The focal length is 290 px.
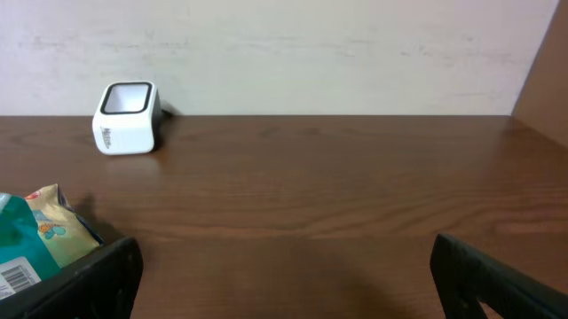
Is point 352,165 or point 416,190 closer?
point 416,190

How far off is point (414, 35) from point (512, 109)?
295 millimetres

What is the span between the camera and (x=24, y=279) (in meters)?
0.185

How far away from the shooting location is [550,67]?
0.537 m

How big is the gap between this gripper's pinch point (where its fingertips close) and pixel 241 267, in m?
0.205

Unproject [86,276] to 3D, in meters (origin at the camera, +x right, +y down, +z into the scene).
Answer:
(-0.048, 0.029, 0.071)

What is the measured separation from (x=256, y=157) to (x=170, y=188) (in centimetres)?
13.8

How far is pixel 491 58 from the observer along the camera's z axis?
0.564 meters

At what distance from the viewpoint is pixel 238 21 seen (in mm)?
514

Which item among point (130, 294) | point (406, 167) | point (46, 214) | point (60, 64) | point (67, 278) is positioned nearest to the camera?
point (67, 278)

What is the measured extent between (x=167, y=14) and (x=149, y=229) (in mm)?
383

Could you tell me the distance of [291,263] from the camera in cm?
28.7

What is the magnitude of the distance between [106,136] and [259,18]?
0.326 meters

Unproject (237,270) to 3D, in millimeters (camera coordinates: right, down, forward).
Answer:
(-43, 110, 280)

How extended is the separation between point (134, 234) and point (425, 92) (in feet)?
1.912

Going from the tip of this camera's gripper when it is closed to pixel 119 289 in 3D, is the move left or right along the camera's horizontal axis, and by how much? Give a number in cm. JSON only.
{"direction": "left", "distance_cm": 4.6}

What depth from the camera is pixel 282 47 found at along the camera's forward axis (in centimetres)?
54.0

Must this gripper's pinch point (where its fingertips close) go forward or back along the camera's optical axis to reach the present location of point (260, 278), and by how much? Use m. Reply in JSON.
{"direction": "forward", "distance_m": 0.177}

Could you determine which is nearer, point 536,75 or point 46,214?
point 46,214

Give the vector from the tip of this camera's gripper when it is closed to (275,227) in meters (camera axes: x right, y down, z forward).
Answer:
(-0.006, 0.044, 0.235)

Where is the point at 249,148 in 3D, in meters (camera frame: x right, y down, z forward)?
(-0.053, -0.016, 0.486)

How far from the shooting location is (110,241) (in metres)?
0.308

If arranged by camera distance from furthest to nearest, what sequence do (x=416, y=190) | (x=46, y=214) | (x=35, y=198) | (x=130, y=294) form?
(x=416, y=190)
(x=35, y=198)
(x=46, y=214)
(x=130, y=294)

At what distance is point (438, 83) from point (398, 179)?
0.295 metres

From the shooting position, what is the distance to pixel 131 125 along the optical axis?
0.438m

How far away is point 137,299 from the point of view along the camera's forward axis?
0.252m

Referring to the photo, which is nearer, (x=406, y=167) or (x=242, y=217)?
(x=242, y=217)
